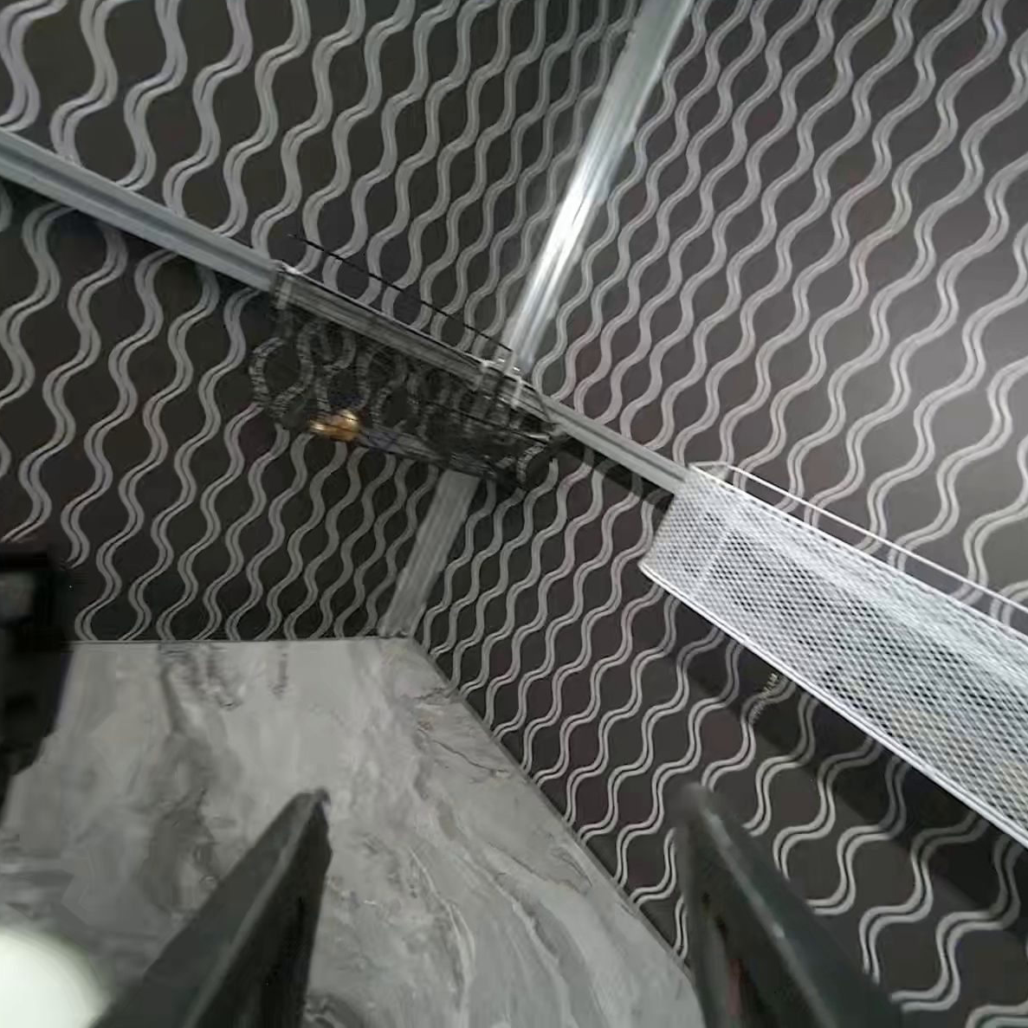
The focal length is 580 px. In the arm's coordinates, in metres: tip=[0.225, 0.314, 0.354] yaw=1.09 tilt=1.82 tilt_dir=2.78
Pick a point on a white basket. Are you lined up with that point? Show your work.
White basket: pixel (961, 708)
Spot straight below the gripper: below the image
Error right in the image ≈ 0.336 m
Error up in the image ≈ 0.264 m
Image right, in the arm's axes = (cos(yaw), sin(yaw)) = (cos(1.09), sin(1.09)) = (0.462, 0.887)
Image up, in the arm's axes = (-sin(yaw), cos(yaw)) = (-0.887, 0.462)
Move = error right * image right + error up * image up = 0.336 * (0.462, 0.887) + 0.264 * (-0.887, 0.462) = (-0.079, 0.420) m
Target = tip + move = (0.225, 0.314) + (-0.079, 0.420) = (0.146, 0.734) m
Distance to move = sqrt((-0.079)^2 + 0.420^2) = 0.427 m
Lined up (within 0.02 m)? 0.427 >= 0.02, so no
